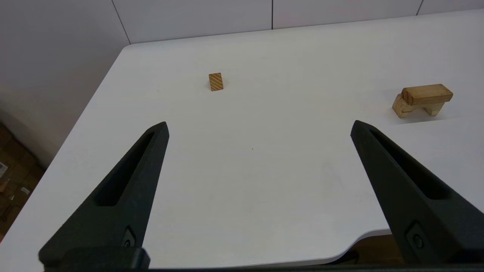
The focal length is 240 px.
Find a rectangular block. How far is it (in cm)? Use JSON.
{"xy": [429, 93], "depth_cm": 36.6}
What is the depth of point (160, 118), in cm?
44.1
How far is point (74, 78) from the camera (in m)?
0.749
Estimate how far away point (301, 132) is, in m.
0.394
